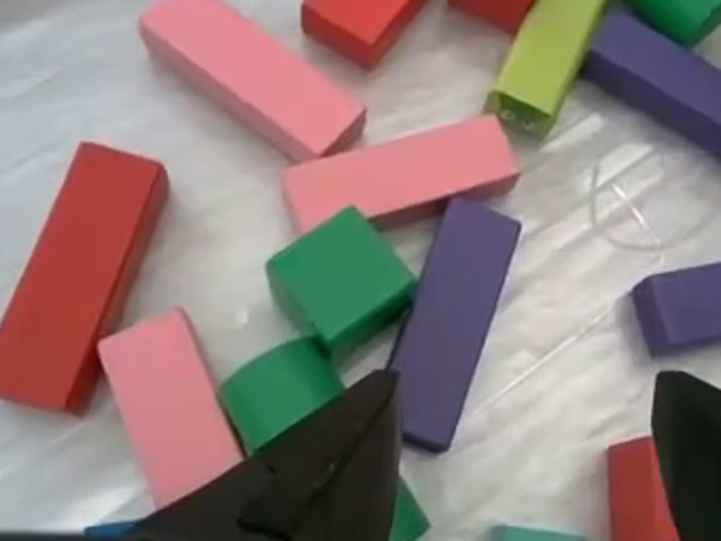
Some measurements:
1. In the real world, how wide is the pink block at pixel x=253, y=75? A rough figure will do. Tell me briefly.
Best guess: 0.03 m.
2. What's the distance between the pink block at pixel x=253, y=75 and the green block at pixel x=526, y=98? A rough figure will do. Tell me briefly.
They're about 0.09 m apart.
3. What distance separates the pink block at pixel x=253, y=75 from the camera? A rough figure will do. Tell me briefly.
Estimated at 0.22 m.
